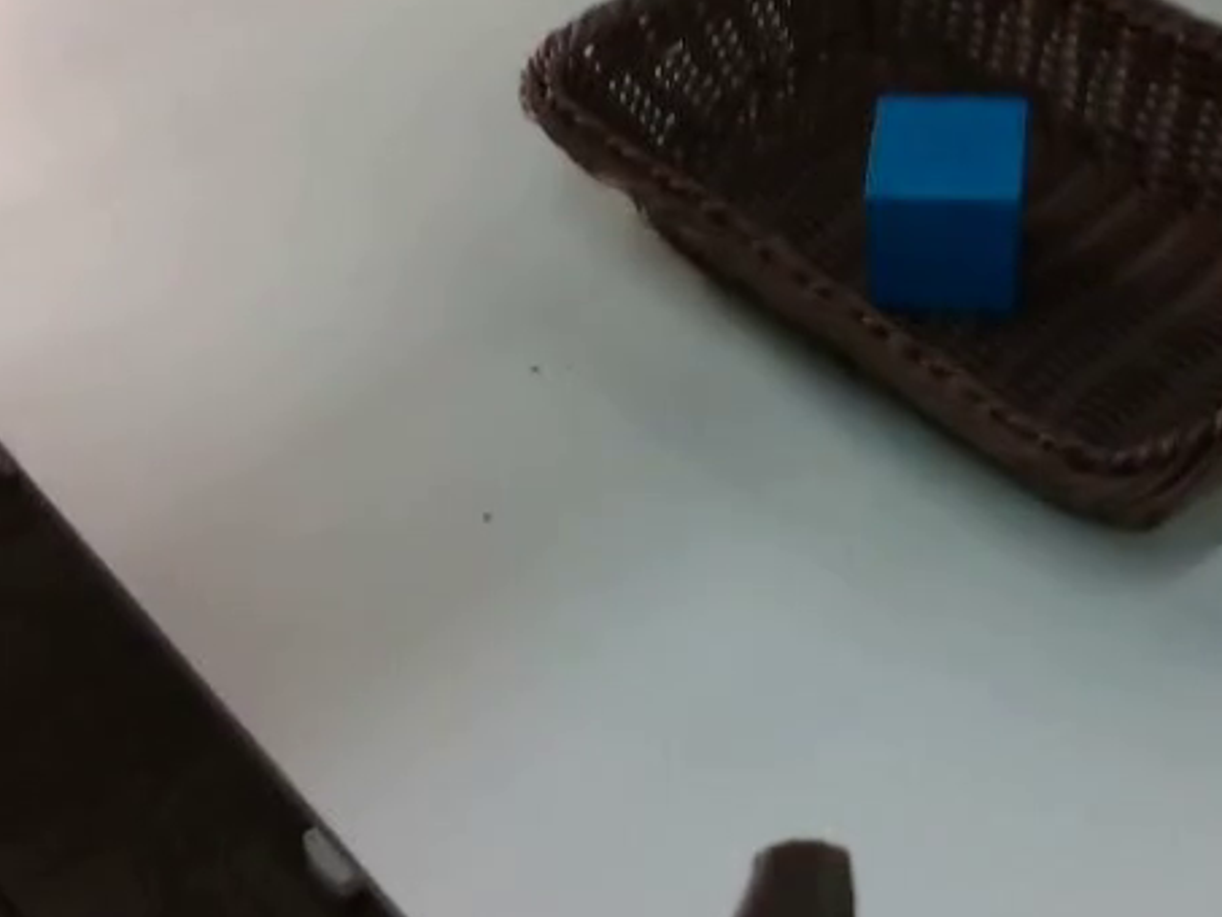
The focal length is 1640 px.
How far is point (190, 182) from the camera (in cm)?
63.7
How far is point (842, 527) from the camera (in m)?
0.506
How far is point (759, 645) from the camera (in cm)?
47.8
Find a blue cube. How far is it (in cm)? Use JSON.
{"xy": [945, 168], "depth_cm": 52.0}
